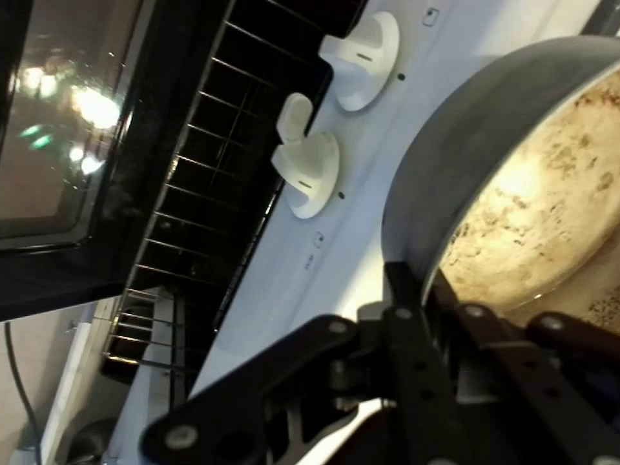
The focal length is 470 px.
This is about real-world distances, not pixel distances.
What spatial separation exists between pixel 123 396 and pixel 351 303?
113.3cm

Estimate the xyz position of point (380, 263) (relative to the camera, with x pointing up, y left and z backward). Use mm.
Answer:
(-18, -41, -275)

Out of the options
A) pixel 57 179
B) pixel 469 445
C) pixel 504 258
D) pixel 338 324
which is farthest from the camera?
pixel 57 179

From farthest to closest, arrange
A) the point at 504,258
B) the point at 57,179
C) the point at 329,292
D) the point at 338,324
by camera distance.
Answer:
1. the point at 57,179
2. the point at 329,292
3. the point at 504,258
4. the point at 338,324

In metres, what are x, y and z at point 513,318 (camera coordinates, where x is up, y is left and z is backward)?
(-0.044, -0.103, -0.237)

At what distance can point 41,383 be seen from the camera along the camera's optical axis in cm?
147.4

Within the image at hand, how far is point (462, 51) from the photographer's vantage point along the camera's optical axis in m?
0.235

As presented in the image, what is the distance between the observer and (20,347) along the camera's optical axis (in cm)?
139.9

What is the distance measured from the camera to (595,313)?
0.225 m

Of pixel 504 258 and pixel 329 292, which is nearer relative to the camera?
pixel 504 258

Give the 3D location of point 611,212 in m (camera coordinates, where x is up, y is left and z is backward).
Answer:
(0.010, -0.145, -0.223)

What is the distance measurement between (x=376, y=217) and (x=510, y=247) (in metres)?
0.075

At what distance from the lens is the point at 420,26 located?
262 millimetres

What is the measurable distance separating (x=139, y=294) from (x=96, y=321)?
0.317ft

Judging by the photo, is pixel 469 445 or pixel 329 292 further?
pixel 329 292

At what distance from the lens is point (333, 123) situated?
1.035 feet

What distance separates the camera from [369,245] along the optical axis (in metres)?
0.271

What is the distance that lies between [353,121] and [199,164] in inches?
12.91

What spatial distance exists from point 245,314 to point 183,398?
1.295 ft

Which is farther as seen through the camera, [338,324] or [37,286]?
[37,286]

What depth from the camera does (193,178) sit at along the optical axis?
0.604 meters

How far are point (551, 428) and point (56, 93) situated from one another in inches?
26.15

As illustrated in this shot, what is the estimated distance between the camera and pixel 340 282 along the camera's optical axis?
0.939ft
